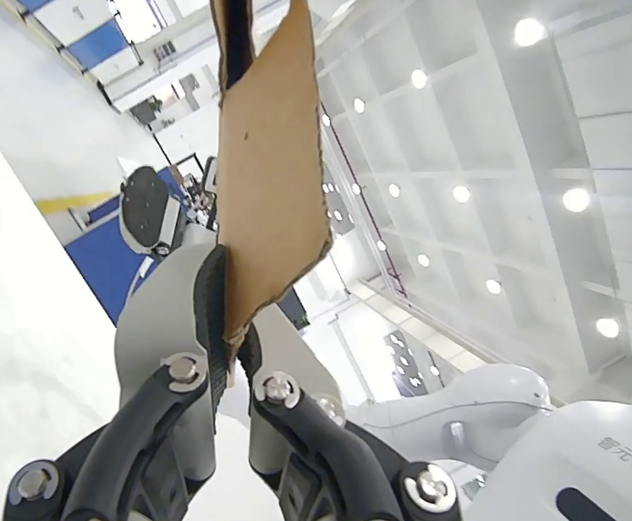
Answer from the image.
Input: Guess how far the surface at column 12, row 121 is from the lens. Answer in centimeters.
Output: I'd estimate 248.1 cm.
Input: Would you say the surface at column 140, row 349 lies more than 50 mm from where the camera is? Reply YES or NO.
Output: YES.
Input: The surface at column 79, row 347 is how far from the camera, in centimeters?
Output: It's roughly 52.4 cm from the lens.
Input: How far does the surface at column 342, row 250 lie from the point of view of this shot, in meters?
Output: The camera is 7.450 m from the surface at column 342, row 250.
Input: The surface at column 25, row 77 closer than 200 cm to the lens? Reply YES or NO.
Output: NO.
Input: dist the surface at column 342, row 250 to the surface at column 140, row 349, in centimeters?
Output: That's roughly 737.5 cm.
